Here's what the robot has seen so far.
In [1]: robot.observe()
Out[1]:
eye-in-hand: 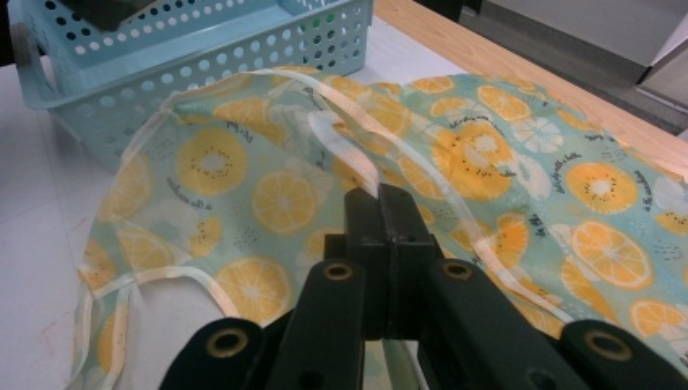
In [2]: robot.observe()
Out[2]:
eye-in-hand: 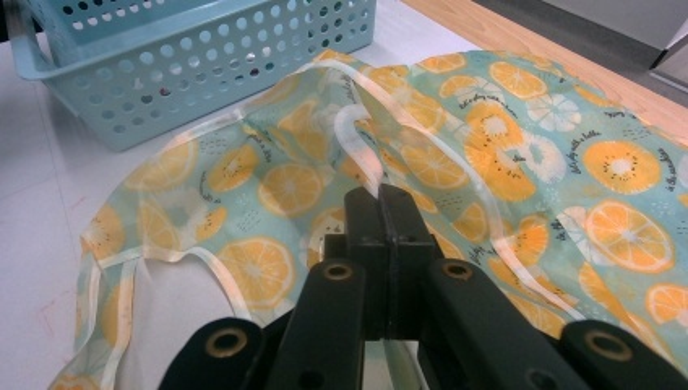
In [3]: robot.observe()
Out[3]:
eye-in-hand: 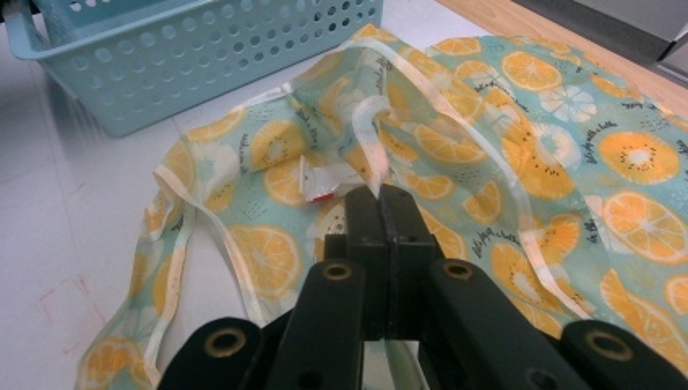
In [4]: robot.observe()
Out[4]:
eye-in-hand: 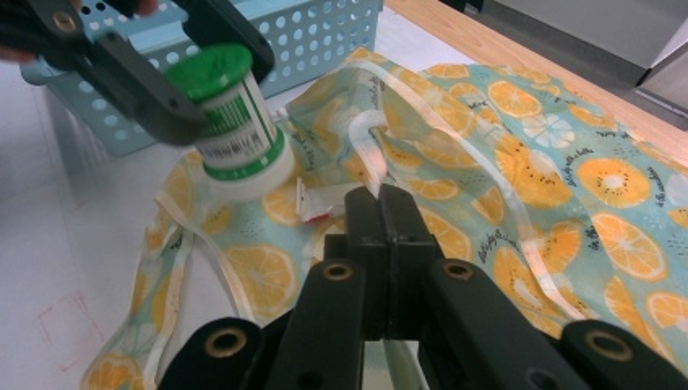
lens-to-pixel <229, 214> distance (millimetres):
253
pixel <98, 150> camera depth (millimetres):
299
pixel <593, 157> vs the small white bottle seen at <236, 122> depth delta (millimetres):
133
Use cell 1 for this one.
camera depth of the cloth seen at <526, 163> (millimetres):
286
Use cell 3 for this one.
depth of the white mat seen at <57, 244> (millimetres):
232
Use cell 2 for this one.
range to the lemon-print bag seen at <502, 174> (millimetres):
242
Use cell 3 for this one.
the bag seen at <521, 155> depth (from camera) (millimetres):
190
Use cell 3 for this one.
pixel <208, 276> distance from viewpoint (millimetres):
214
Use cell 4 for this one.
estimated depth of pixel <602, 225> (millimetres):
243
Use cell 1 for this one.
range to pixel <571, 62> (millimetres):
1471
